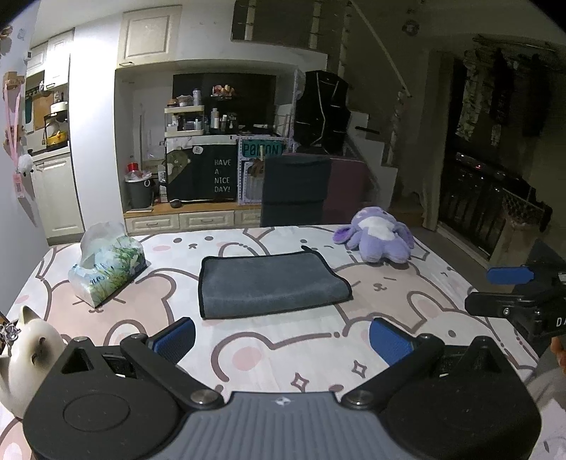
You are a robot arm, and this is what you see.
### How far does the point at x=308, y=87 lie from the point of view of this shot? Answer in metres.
1.78 m

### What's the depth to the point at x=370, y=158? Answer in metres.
2.30 m

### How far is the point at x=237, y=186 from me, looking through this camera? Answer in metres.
2.18 m

